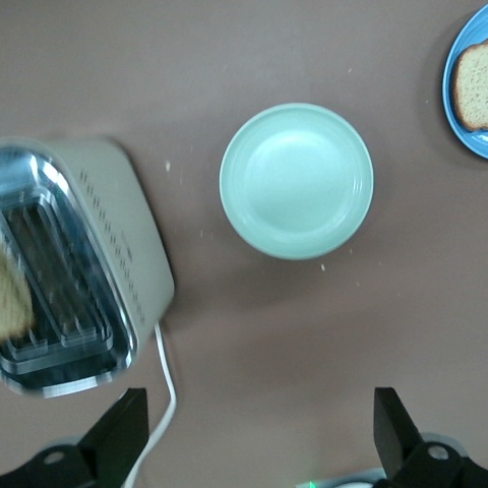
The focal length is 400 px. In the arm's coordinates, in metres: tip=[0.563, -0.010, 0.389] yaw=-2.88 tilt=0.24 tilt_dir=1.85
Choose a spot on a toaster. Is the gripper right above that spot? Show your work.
Toaster: pixel (63, 203)
Where the gripper would land: (277, 201)
Error right in the image ≈ -0.190 m
Error up in the image ≈ 0.040 m
Image right, in the arm's axes = (cos(yaw), sin(yaw)) = (cos(-2.88), sin(-2.88)) = (-0.966, -0.259)
Image up, in the arm's axes = (-sin(yaw), cos(yaw)) = (0.259, -0.966)
Move = error right × image right + error up × image up = -0.190 × (-0.966, -0.259) + 0.040 × (0.259, -0.966) = (0.194, 0.011) m
Goal = tip + move = (0.563, -0.010) + (0.194, 0.011) = (0.757, 0.001) m
Length of the move = √(0.194² + 0.011²) = 0.194 m
Lined up (within 0.02 m)? 0.194 ≥ 0.02, so no
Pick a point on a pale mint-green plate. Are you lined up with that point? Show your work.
Pale mint-green plate: pixel (296, 168)
Where the gripper would land: (277, 201)
Error right in the image ≈ 0.026 m
Error up in the image ≈ 0.043 m
Image right, in the arm's axes = (cos(yaw), sin(yaw)) = (cos(-2.88), sin(-2.88)) = (-0.966, -0.259)
Image up, in the arm's axes = (-sin(yaw), cos(yaw)) = (0.259, -0.966)
Move = error right × image right + error up × image up = 0.026 × (-0.966, -0.259) + 0.043 × (0.259, -0.966) = (-0.014, -0.048) m
Goal = tip + move = (0.563, -0.010) + (-0.014, -0.048) = (0.549, -0.058) m
Length of the move = √((-0.014)² + (-0.048)²) = 0.050 m
Lined up (within 0.02 m)? 0.050 ≥ 0.02, so no
